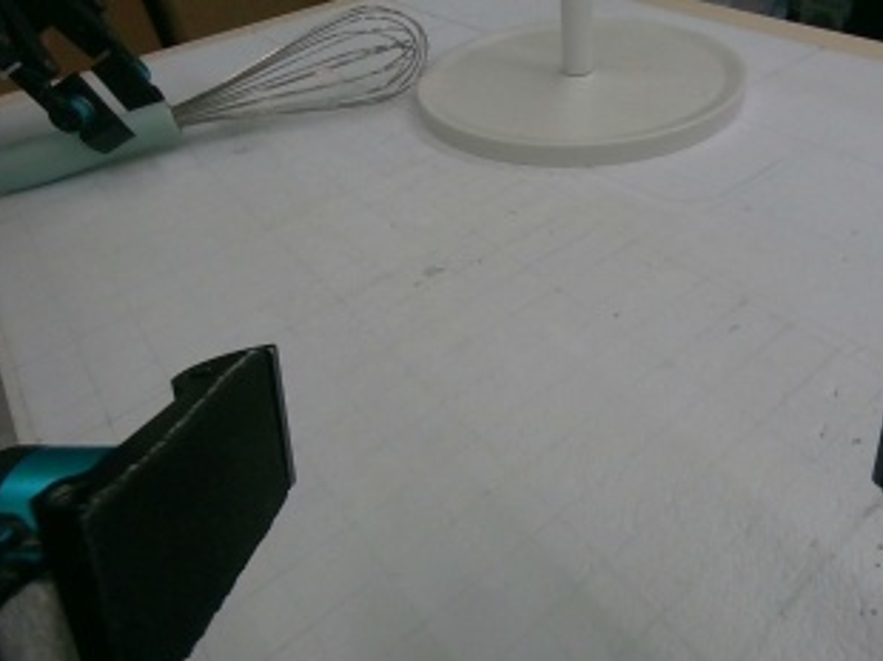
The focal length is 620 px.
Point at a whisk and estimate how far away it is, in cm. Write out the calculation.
Position in the image: (348, 64)
Edges: (33, 187), (422, 32)
Size in the image = sqrt((422 - 33)^2 + (187 - 32)^2) = 419 px
Real size ≈ 29.6 cm
Depth = focal length * real size / size in the image = 620 * 29.6 / 419 = 43.8 cm
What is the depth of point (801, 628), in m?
0.154
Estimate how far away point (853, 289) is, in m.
0.243
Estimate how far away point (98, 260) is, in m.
0.300
